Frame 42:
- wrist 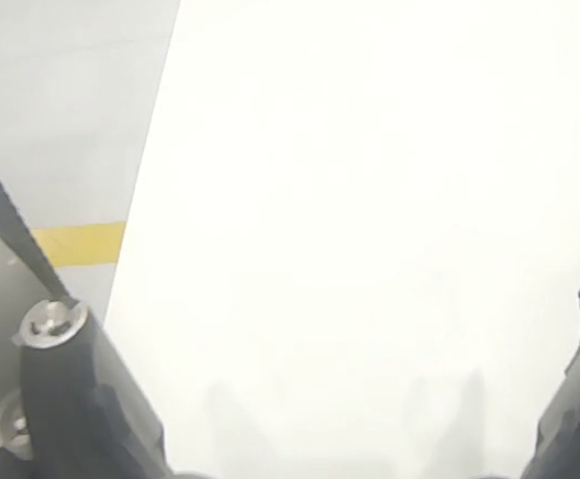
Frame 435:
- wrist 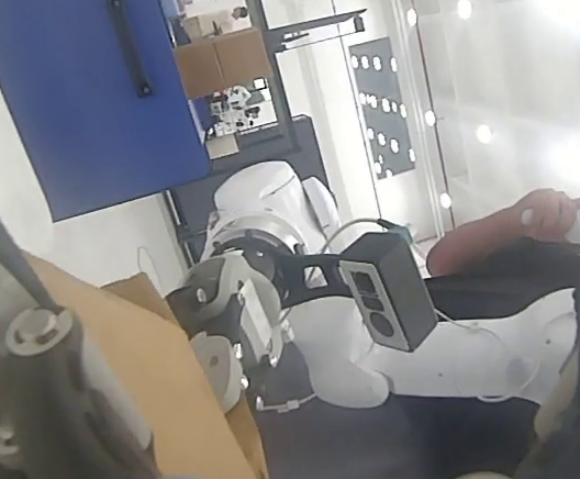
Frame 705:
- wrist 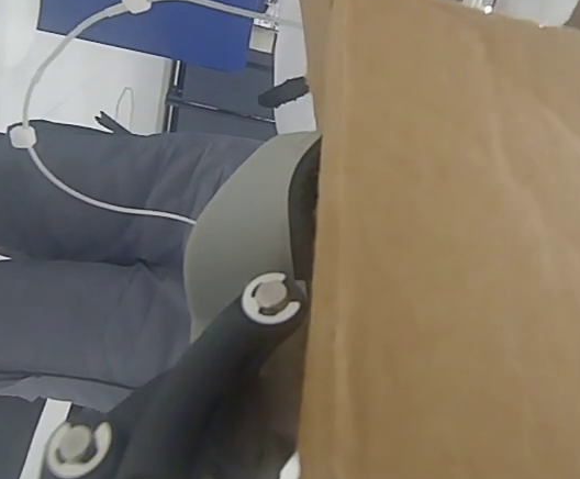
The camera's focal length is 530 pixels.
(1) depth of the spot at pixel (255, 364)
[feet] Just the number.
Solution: 0.3
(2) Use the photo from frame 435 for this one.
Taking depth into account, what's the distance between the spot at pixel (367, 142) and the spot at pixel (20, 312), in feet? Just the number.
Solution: 26.4
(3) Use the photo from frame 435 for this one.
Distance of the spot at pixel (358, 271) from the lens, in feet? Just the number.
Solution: 1.0
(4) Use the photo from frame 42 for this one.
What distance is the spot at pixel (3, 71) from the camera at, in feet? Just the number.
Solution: 5.5
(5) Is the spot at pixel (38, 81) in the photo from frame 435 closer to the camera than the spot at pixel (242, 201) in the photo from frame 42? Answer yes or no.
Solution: no
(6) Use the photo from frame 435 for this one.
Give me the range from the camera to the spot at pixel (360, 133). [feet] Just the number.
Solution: 25.8
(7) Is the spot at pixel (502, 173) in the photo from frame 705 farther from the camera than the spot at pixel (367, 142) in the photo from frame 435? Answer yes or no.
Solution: no
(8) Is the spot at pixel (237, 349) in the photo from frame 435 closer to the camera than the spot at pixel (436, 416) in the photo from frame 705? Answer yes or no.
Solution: no
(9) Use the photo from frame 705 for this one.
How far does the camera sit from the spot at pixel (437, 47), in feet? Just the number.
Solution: 0.3
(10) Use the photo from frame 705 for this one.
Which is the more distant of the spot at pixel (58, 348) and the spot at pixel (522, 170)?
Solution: spot at pixel (58, 348)
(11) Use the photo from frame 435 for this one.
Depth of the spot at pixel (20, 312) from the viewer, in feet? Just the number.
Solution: 0.3
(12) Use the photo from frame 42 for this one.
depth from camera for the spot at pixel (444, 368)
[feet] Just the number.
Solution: 0.9
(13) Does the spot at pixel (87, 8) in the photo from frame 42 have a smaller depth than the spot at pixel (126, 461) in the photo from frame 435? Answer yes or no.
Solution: no
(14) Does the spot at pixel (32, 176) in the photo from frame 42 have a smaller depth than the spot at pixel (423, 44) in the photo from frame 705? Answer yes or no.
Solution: no
